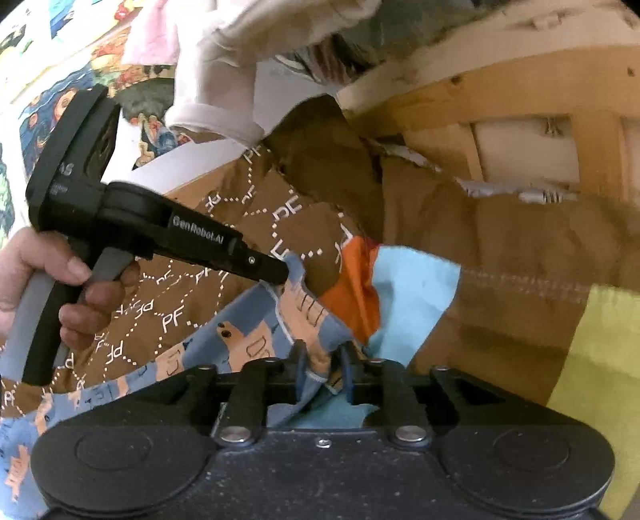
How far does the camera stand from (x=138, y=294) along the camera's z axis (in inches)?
17.48

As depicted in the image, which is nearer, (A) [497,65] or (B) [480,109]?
(A) [497,65]

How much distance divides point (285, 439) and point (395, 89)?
0.462 meters

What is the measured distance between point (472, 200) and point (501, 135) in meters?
0.137

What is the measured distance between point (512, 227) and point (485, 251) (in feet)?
0.068

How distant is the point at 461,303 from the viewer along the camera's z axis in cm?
12.5

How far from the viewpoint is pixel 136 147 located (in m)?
0.508

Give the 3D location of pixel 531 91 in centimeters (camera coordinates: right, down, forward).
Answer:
(18.4, -16.3, 17.8)

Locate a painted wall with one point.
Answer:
(52, 92)

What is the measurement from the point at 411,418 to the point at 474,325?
68 mm

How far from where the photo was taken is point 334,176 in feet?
1.135

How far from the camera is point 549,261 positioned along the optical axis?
0.097m

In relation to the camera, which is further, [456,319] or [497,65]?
[497,65]

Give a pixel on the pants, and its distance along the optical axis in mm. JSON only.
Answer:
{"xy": [244, 339], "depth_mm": 229}

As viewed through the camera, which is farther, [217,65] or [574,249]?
[217,65]

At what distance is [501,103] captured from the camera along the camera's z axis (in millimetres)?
219

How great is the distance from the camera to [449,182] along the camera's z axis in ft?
0.773

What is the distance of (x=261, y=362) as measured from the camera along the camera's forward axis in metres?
0.094

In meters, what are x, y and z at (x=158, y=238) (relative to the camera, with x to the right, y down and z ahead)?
(-0.081, -0.019, 0.131)
